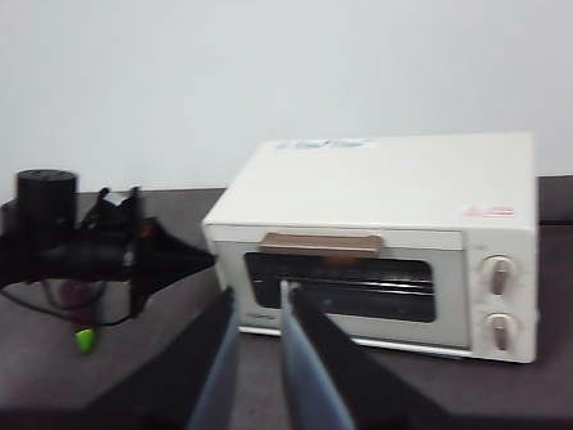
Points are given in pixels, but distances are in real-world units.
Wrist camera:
How far would I have to move to get from the spot at pixel 531,94 to the spot at pixel 169,143 in a straight line? A rough figure will do.
26 in.
Of the spot at pixel 531,94 and the spot at pixel 437,195, which one is farther from the camera?
The spot at pixel 531,94.
Depth-wise, which is further back, the spot at pixel 169,143 or the spot at pixel 415,265?
The spot at pixel 169,143.
Guess how far the spot at pixel 262,23 is from the lens. A rough figure will do.
38 in.
Say the depth of the spot at pixel 49,49. A rough figure will do.
43 in.
